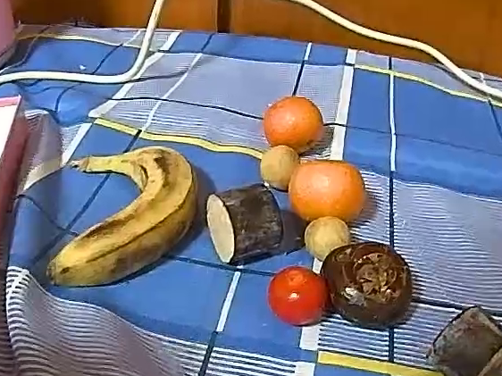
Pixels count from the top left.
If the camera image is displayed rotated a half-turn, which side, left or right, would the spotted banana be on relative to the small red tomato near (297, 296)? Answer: Right.
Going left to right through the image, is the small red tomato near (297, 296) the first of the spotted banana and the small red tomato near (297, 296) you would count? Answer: No.
